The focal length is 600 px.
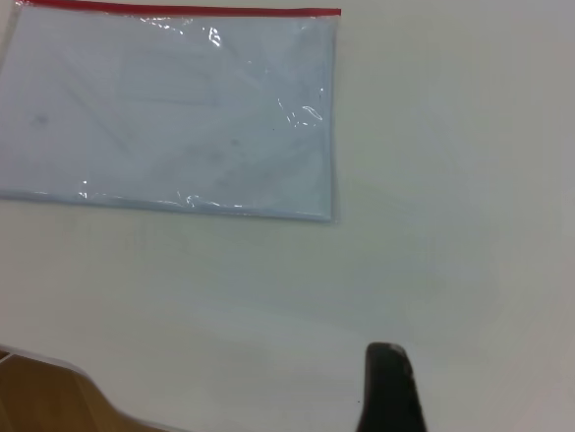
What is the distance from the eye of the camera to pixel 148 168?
0.53m

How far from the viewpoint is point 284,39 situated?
0.61 meters

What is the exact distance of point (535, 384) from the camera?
47.7cm

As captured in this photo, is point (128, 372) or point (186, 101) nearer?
point (128, 372)

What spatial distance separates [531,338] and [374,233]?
5.99 inches

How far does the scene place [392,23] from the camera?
2.090 ft

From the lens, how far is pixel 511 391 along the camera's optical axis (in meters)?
0.47

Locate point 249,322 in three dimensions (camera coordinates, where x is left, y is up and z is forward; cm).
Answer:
(3.0, -8.4, 47.3)

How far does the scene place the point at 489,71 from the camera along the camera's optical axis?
62.2 cm

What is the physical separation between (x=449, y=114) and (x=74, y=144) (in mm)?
354

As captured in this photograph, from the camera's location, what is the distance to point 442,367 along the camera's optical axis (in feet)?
1.56

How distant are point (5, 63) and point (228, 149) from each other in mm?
223

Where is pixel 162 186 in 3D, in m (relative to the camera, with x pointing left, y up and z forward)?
(0.108, 0.026, 0.519)

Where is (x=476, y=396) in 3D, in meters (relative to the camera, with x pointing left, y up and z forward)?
(-0.146, -0.140, 0.467)

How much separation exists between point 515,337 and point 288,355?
188 mm

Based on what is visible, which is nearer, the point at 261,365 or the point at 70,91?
the point at 261,365

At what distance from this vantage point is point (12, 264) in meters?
0.47

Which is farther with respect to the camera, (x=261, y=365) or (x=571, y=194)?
(x=571, y=194)

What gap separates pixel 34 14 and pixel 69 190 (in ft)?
0.67

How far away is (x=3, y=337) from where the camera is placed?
0.45 m

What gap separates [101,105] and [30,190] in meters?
0.10
